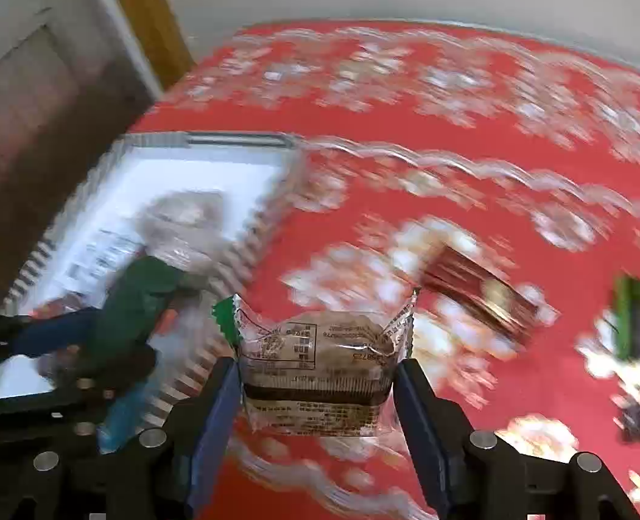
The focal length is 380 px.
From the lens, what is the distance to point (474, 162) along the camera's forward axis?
290mm

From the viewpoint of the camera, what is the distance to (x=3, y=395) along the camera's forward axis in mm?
245

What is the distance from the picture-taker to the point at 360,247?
263 mm

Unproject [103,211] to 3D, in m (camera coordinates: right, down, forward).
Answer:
(-0.230, -0.054, 0.350)

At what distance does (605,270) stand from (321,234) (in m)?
0.216

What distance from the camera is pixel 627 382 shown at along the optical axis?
0.555 ft

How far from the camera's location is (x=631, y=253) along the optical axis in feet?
0.705

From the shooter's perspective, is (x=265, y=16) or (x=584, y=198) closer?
(x=584, y=198)

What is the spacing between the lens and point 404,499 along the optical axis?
0.168 meters

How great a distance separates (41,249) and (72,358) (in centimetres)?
17.3

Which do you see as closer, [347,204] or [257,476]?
[257,476]

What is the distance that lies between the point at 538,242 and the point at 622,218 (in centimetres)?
9.2

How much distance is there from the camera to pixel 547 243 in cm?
23.6

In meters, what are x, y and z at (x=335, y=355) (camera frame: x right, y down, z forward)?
(0.005, 0.029, 0.112)

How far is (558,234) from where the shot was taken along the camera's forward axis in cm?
23.8

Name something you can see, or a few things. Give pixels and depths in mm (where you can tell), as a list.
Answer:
- red-gold bar [482,295]: 214 mm
- clear-wrapped brown cake [321,362]
- basket [199,149]: 340 mm
- red patterned cloth [503,137]: 302 mm

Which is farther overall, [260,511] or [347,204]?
[347,204]

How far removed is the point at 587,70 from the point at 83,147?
0.809 metres
